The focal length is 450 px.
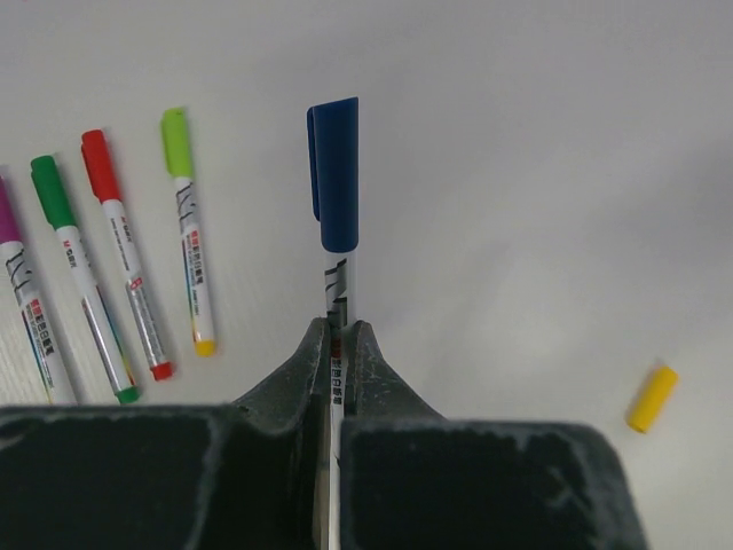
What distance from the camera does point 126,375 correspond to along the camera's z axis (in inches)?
8.95

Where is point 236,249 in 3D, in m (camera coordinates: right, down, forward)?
(-0.073, -0.016, 0.253)

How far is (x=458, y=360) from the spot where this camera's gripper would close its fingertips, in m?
0.124

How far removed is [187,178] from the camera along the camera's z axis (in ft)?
0.822

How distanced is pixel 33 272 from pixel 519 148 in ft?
0.959

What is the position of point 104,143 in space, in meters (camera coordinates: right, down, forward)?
(-0.145, -0.075, 0.248)

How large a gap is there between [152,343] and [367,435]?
0.753 ft

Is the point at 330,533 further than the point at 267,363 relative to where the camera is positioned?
No

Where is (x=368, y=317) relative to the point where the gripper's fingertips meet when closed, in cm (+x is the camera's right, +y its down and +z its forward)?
(0.1, 0.4, 10.6)

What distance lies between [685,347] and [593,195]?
111mm

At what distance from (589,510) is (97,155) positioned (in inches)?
11.05

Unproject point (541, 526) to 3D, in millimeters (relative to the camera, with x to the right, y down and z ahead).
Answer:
(12, 16, 29)

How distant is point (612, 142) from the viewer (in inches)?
11.79

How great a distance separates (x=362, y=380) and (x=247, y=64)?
0.248 meters

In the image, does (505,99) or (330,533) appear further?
(505,99)

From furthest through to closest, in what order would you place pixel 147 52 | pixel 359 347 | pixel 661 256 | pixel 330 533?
pixel 661 256 → pixel 147 52 → pixel 359 347 → pixel 330 533

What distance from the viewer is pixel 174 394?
23.4 cm

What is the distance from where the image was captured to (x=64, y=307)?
9.21 inches

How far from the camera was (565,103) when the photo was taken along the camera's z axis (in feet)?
0.985

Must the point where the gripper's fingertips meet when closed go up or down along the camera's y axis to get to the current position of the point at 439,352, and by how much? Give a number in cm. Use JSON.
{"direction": "down", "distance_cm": 2.4}

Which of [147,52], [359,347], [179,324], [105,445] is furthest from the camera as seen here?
[147,52]

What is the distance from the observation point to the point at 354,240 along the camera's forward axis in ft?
0.417

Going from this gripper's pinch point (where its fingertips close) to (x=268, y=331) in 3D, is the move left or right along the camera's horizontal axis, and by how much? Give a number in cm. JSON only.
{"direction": "left", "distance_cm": 5.4}

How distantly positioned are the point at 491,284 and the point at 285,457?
0.783 ft

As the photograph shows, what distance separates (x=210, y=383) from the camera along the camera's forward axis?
23.8cm

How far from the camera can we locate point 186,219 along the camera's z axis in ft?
0.805

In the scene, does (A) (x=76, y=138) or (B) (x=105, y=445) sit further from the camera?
(A) (x=76, y=138)
